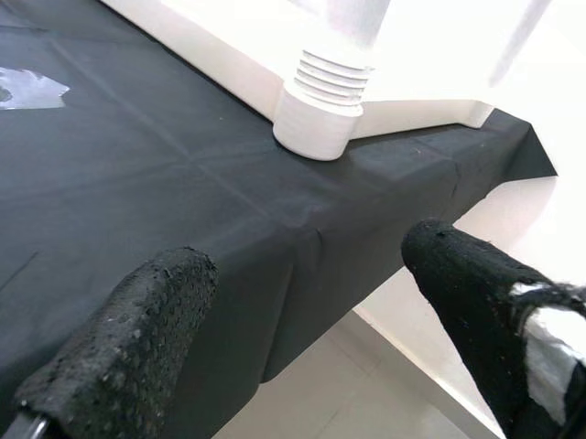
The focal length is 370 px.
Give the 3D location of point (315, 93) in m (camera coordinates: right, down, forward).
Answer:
(0.011, -0.077, 0.229)

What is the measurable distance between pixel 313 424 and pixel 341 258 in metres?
0.699

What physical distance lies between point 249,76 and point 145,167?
13.3cm

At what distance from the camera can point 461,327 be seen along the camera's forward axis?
0.078m

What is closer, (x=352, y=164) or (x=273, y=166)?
(x=273, y=166)

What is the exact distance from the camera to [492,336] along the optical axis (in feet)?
0.224

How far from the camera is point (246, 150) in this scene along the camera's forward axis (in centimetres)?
23.3

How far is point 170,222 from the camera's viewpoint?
157mm

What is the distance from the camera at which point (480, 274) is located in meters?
0.073

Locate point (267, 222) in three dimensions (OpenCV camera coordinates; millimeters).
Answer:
(-14, 2, 179)

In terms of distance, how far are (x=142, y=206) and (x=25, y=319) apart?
6.6cm

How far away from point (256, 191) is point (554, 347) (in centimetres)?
15.9

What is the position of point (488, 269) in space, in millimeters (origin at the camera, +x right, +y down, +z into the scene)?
(38, 10, 72)

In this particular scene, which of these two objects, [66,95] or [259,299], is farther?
[66,95]

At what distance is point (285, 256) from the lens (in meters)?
0.175

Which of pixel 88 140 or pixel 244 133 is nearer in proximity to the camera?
pixel 88 140

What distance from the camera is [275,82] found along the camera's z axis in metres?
0.264

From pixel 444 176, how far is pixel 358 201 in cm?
13.9

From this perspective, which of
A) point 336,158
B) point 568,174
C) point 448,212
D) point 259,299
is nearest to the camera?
point 259,299

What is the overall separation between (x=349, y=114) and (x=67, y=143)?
0.533 feet

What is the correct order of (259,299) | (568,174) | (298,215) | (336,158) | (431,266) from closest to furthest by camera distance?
1. (431,266)
2. (259,299)
3. (298,215)
4. (336,158)
5. (568,174)

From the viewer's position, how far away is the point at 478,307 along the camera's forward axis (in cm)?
7.2

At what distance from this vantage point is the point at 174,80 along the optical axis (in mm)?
291
